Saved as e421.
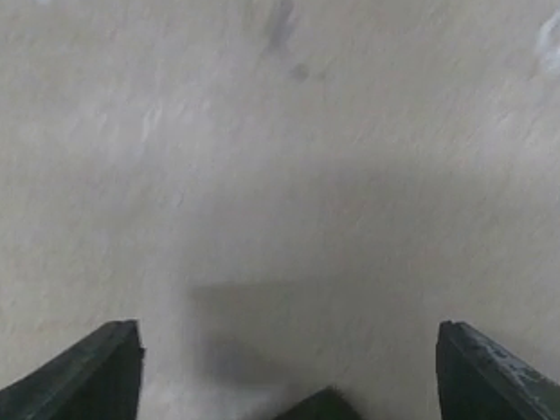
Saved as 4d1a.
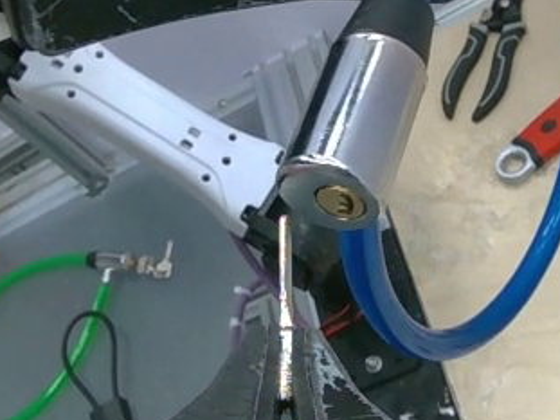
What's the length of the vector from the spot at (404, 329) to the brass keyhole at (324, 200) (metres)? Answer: About 0.096 m.
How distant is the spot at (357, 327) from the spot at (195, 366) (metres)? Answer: About 0.155 m.
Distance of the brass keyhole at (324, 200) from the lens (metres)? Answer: About 0.170 m.
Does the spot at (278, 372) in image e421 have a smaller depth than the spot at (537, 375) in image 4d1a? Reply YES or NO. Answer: YES.
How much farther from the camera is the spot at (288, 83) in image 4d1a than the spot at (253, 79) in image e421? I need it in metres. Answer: 0.653 m.
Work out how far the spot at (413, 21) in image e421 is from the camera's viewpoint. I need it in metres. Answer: About 0.156 m.
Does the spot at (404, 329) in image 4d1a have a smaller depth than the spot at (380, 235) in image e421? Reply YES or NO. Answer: NO.
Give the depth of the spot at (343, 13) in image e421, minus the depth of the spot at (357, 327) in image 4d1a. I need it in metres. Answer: -0.471 m.
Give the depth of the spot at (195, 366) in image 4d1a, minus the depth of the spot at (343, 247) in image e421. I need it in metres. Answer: 0.524 m.
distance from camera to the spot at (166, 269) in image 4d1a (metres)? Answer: About 0.757 m.
